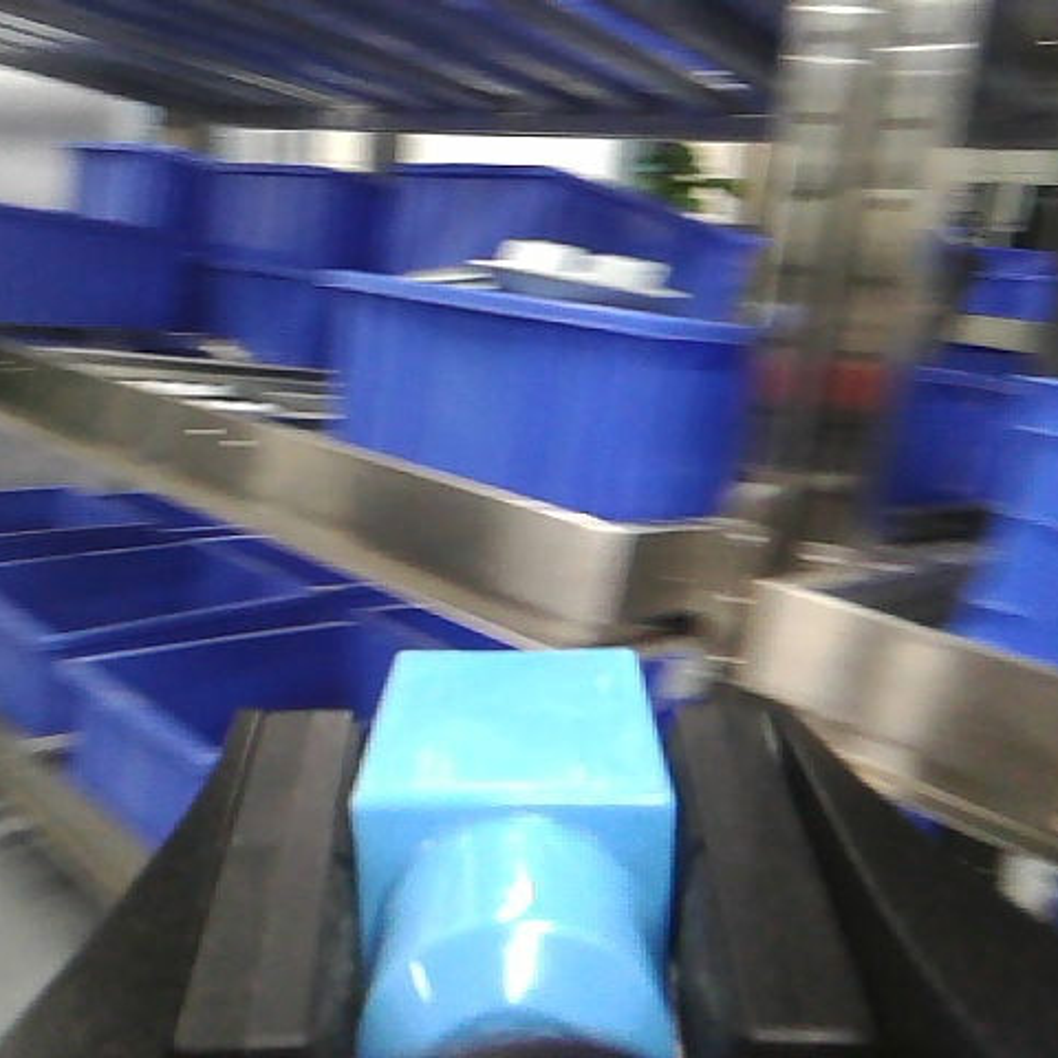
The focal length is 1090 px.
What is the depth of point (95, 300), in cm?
170.6
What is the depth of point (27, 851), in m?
1.811
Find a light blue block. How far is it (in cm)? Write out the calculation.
Position in the image: (514, 761)
Endpoints: (354, 855), (675, 852)
Size in the image = sqrt((675 - 354)^2 + (855 - 852)^2) = 321 px
Physical size: about 2.9 cm
Depth = focal length * physical size / size in the image = 1090 * 2.9 / 321 = 9.8 cm
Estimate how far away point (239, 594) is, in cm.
181.6
